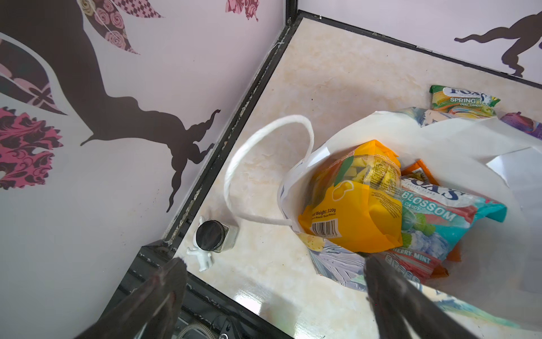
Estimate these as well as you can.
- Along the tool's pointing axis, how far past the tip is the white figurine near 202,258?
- 184mm.
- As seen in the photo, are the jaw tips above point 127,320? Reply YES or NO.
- YES.
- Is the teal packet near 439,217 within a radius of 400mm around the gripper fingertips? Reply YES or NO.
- YES.
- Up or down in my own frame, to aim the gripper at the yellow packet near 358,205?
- Down.
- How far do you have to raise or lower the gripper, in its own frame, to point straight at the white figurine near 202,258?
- Down by 227mm.
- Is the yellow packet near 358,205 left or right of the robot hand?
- Right.
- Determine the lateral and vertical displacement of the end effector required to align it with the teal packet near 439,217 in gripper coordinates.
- Right by 191mm, then down by 62mm.
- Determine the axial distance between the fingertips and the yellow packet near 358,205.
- 108mm.
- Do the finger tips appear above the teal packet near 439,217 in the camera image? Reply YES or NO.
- NO.
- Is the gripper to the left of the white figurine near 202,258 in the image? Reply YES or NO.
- NO.
